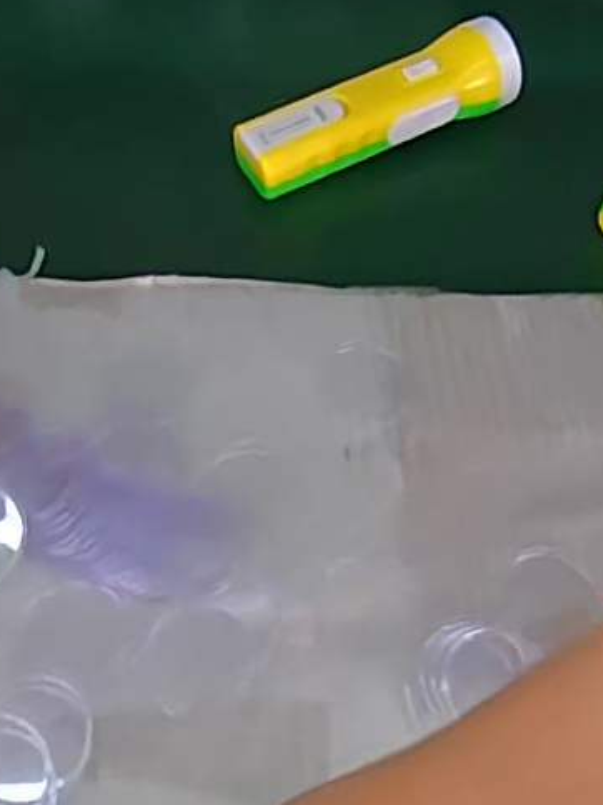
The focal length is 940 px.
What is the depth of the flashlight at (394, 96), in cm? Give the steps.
Opposite edges: (243, 174), (518, 49)
True span ≈ 16.7 cm
Span in pixels = √((518 − 243)² + (174 − 49)²) = 302 px
Distance = focal length × true span ÷ span in pixels = 940 × 16.7 ÷ 302 = 52.0 cm
